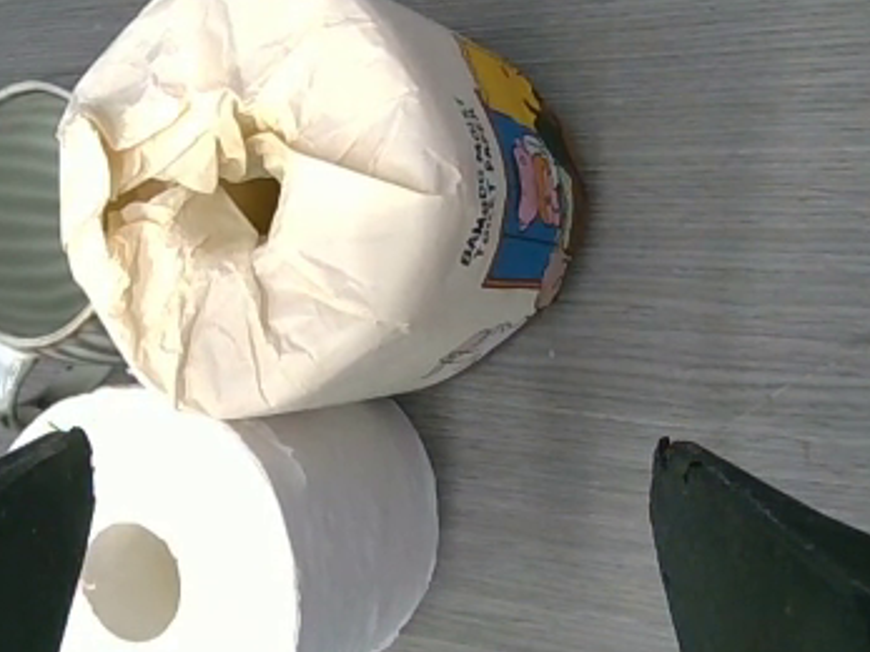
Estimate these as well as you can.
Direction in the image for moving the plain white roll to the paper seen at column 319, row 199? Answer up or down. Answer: up
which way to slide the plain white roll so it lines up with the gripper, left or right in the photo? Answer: right
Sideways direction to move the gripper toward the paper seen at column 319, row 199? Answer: left
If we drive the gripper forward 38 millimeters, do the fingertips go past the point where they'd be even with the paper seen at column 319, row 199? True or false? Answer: False.
